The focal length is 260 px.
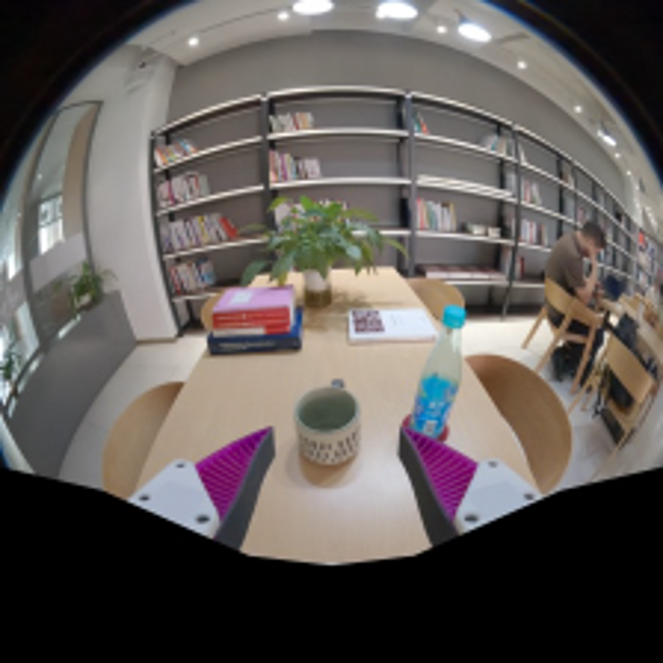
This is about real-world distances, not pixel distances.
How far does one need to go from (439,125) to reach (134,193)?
2.753m

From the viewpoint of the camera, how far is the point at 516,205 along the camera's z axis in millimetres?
1676

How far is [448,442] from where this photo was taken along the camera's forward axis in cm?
38.1

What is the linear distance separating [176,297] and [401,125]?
8.290 ft

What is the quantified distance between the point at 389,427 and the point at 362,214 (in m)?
0.676

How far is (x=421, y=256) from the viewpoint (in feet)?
7.395

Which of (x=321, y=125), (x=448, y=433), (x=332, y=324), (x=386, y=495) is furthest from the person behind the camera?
(x=321, y=125)

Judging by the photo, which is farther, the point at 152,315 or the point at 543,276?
the point at 543,276

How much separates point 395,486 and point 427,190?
228.7 centimetres

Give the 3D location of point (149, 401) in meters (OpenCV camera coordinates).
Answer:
(-0.482, 0.186, 0.534)

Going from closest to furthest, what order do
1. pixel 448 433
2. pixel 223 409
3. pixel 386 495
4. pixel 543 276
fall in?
pixel 386 495
pixel 448 433
pixel 223 409
pixel 543 276

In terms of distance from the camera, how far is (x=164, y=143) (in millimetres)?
1513

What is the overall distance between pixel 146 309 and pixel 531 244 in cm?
383.6

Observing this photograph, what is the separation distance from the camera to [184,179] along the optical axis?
1627 mm

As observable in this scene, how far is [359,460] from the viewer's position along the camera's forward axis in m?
0.372

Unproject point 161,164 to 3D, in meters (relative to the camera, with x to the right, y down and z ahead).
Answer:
(-1.488, -1.445, 1.482)

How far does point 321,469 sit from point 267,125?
2.154 m

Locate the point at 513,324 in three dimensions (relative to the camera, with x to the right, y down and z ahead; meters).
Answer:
(1.829, -0.066, 2.145)

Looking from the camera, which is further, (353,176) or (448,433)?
(353,176)

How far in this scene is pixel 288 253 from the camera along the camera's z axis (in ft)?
2.385

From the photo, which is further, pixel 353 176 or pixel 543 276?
pixel 543 276

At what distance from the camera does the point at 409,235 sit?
6.079 ft

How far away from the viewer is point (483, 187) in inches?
65.16
